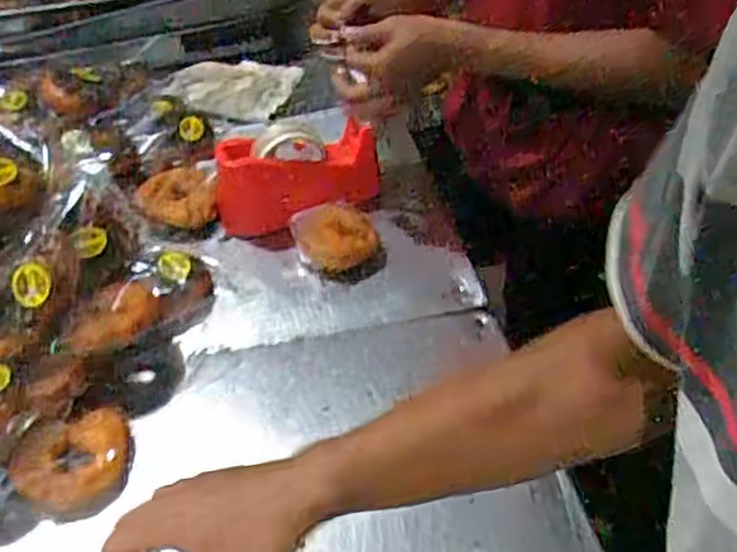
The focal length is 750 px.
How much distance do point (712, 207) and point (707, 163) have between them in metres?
0.017

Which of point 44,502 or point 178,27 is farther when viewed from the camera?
point 178,27

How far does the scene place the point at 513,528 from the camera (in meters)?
0.640

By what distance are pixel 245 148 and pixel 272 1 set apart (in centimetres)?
43.5

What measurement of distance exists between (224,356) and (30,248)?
223 mm

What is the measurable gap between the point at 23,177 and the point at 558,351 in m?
0.549

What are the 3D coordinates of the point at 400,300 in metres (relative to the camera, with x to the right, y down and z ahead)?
(0.035, 0.027, 0.857)

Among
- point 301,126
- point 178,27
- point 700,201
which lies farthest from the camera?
point 178,27

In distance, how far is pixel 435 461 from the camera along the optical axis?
0.457 meters

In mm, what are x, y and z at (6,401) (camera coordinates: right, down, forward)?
(-309, 107, 637)

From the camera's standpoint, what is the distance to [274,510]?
42.9 centimetres

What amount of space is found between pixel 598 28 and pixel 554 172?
0.202 metres

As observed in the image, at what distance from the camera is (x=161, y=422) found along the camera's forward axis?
0.730 m

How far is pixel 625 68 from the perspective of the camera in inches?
32.98

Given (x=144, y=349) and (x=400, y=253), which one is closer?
(x=144, y=349)

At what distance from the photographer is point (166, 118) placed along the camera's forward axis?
993mm

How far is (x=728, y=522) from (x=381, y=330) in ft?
1.666

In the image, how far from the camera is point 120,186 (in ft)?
2.817

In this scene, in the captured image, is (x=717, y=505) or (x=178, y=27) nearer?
(x=717, y=505)

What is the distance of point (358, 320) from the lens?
2.746ft

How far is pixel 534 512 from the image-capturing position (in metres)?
0.644

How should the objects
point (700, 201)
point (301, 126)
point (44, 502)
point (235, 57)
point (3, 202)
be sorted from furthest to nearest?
1. point (235, 57)
2. point (301, 126)
3. point (3, 202)
4. point (44, 502)
5. point (700, 201)

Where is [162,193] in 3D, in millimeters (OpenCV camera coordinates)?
(-252, -100, 905)
